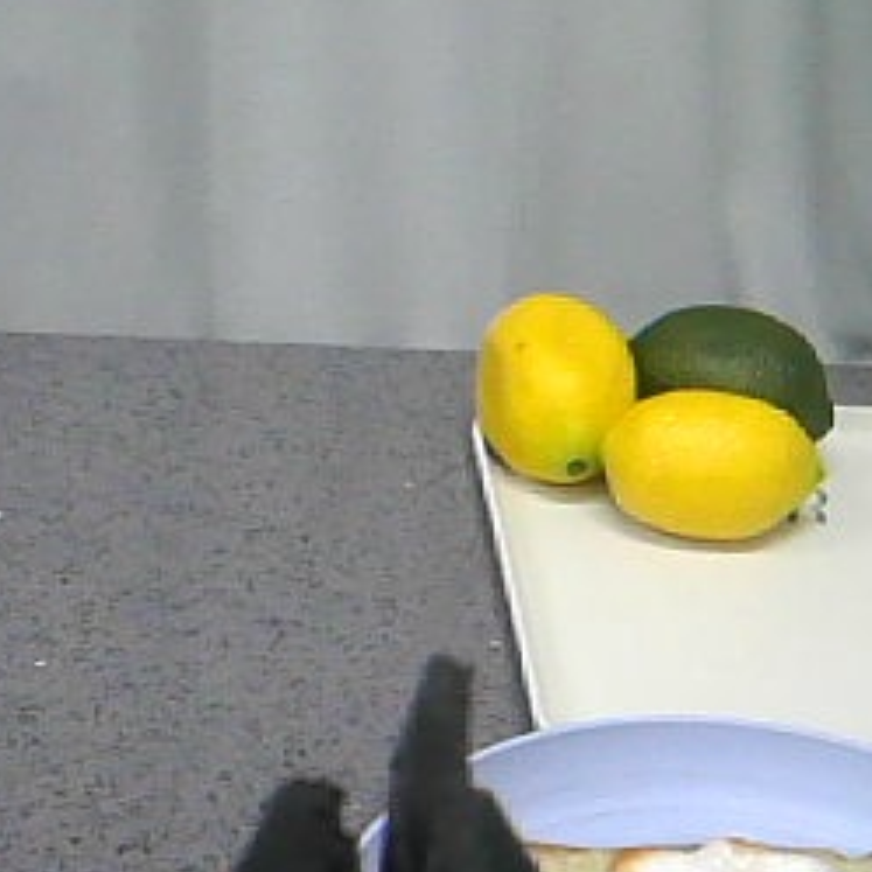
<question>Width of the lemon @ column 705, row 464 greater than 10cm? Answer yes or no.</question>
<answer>no</answer>
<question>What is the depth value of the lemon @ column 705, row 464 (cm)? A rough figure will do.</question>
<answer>Somewhere near 64cm.</answer>
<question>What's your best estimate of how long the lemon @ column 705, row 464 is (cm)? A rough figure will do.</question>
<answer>I'd say 8cm.</answer>
